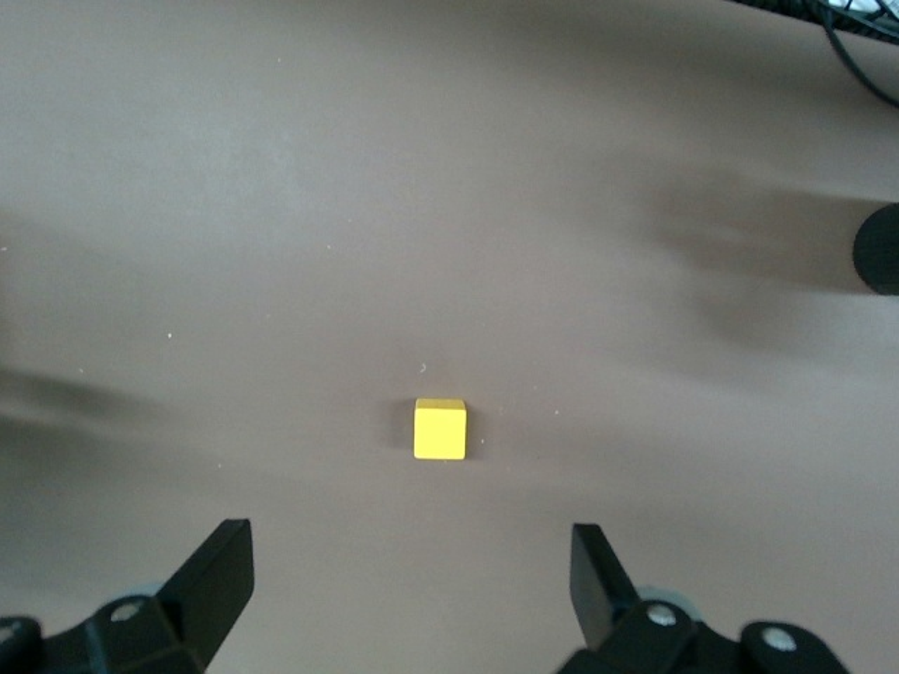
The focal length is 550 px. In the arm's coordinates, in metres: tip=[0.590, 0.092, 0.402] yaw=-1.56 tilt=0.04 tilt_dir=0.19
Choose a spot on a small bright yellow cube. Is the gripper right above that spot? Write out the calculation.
Small bright yellow cube: pixel (438, 417)
Where the gripper would land: (442, 367)
Gap right in the picture: about -0.002 m
Gap up in the picture: about -0.042 m
Picture right, in the arm's axes = (cos(yaw), sin(yaw)) = (cos(-1.56), sin(-1.56)) = (0.011, -1.000)
Picture up, in the arm's axes = (-sin(yaw), cos(yaw)) = (1.000, 0.011)
Move = gap right * picture right + gap up * picture up = -0.002 * (0.011, -1.000) + (-0.042) * (1.000, 0.011) = (-0.042, 0.002) m
New position = tip + move = (0.590, 0.092) + (-0.042, 0.002) = (0.548, 0.094) m
Distance to move = sqrt((-0.042)^2 + 0.002^2) = 0.042 m
Lined up (within 0.02 m)? 0.042 >= 0.02, so no
